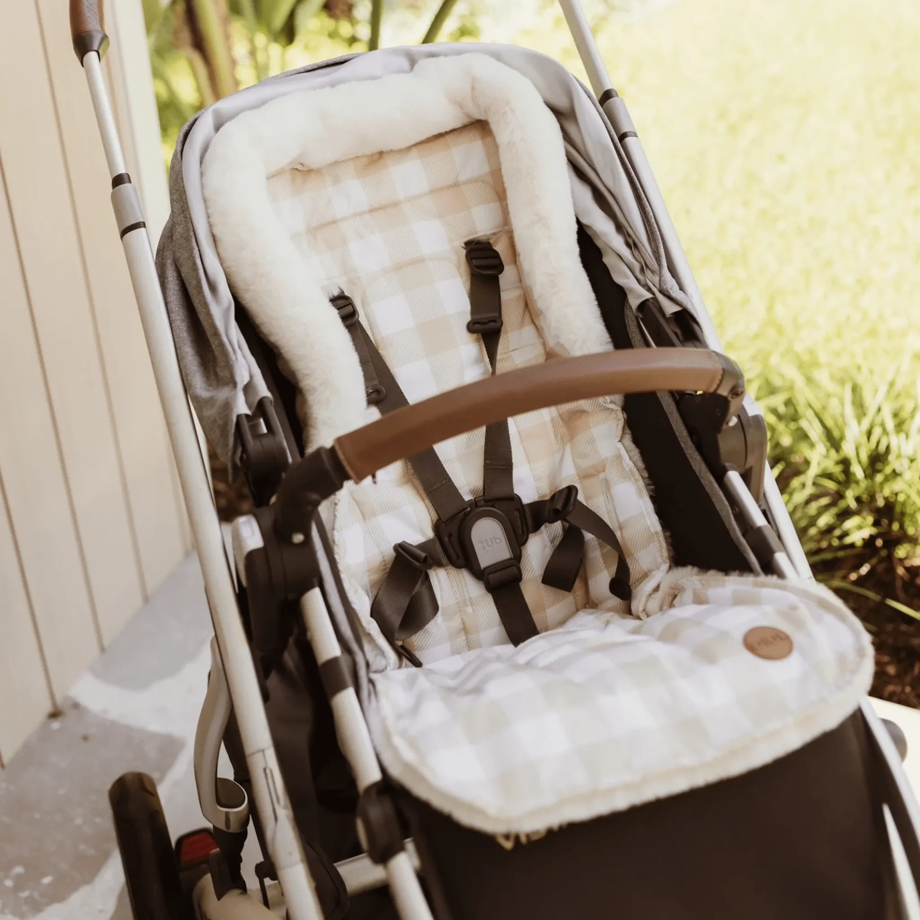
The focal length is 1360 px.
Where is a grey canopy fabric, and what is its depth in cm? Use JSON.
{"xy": [204, 274], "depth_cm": 111.8}
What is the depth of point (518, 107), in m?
1.220
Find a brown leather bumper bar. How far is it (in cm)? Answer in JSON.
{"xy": [532, 397], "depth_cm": 91.9}
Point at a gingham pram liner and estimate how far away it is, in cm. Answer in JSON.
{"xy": [590, 646], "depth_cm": 106.2}
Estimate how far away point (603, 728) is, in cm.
94.6
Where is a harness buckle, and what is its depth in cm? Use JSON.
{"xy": [488, 542], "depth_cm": 121.7}
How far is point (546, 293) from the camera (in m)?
1.239
